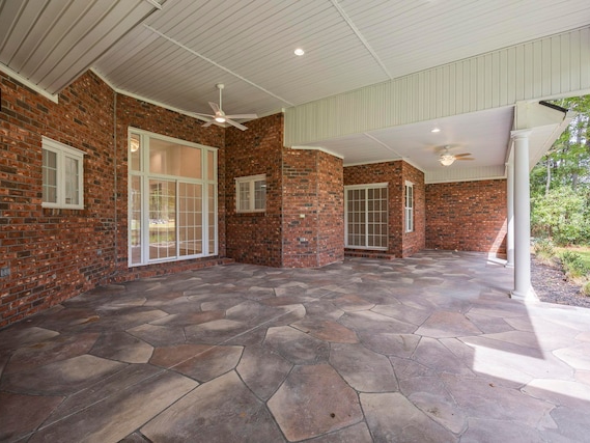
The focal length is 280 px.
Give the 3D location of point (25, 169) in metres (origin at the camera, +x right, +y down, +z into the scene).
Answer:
(-3.34, -0.64, 3.54)

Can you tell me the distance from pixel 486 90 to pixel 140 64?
19.1ft

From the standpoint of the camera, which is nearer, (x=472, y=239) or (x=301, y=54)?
(x=301, y=54)

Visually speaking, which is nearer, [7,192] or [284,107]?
[7,192]

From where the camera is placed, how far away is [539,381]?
82.5 inches

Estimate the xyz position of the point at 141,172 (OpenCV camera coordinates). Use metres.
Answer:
(-3.38, -1.08, 6.24)

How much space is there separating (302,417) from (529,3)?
505 centimetres

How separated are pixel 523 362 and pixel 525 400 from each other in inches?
25.7

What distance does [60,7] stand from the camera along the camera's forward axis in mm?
2570

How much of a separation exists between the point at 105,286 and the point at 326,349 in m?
4.45

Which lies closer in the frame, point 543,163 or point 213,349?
point 213,349

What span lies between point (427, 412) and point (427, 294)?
3.08 meters

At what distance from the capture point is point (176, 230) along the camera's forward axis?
272 inches

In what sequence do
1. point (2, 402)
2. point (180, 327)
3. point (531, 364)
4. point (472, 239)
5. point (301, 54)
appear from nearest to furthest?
point (2, 402) < point (531, 364) < point (180, 327) < point (301, 54) < point (472, 239)

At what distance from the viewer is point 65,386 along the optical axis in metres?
2.09

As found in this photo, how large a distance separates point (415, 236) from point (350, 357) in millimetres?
8405

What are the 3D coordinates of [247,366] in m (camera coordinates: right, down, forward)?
(-0.39, 1.21, 2.32)

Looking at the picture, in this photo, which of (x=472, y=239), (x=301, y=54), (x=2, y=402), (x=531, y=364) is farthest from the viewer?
(x=472, y=239)

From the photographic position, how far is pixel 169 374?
223 centimetres

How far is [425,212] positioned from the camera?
11231 mm

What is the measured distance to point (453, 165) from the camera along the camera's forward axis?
991cm

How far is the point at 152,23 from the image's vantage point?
381 centimetres

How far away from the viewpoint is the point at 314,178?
7214 mm
